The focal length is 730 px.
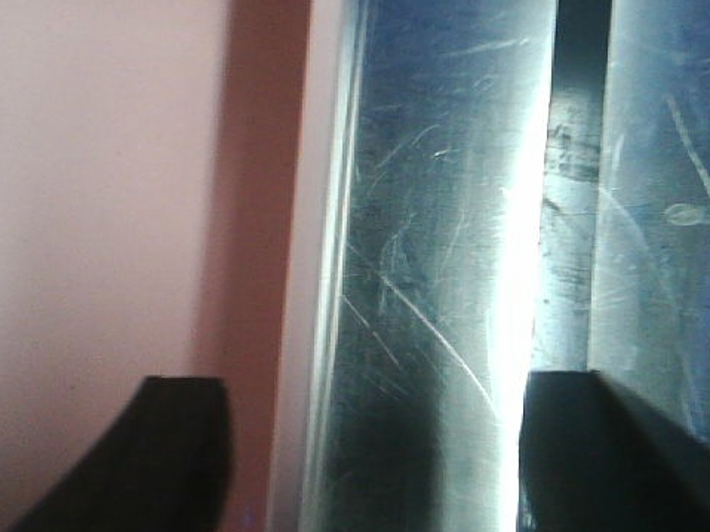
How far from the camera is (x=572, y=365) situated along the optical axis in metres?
0.193

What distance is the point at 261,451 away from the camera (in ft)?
0.617

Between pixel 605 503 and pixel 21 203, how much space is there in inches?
6.41

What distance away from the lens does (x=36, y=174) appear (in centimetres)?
19.3

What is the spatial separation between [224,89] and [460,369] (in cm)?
9.7

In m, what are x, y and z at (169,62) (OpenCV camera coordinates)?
(-0.049, -0.054, 0.195)

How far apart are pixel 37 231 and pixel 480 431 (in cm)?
12.7

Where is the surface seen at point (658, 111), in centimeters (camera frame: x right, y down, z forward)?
(8.3, -4.2, 19.7)

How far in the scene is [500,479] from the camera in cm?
19.2

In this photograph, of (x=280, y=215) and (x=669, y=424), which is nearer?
(x=669, y=424)

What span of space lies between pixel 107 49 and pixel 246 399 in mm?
99

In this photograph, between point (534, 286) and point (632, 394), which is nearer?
point (632, 394)

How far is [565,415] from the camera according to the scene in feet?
0.340

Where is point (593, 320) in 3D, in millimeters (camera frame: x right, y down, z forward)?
(63, 14, 193)

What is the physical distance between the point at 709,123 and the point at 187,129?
0.463ft

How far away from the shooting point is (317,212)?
0.188 metres

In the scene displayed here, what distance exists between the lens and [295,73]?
19.7 centimetres

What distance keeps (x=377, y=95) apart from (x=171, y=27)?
0.058 metres

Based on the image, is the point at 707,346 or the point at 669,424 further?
the point at 707,346

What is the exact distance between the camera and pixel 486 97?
0.644 feet

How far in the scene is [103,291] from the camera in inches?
7.63
